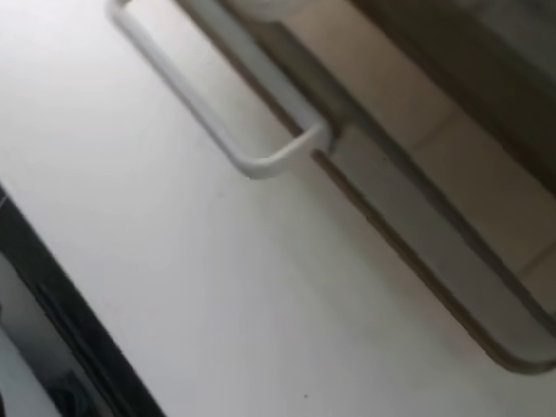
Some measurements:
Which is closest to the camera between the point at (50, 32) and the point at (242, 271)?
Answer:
point at (242, 271)
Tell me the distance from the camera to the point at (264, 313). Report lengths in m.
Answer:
0.40
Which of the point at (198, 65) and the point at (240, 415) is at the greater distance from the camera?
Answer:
point at (198, 65)
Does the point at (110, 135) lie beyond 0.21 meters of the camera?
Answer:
Yes
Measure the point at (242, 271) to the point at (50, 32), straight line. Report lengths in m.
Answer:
0.21
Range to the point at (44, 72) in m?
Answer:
0.46
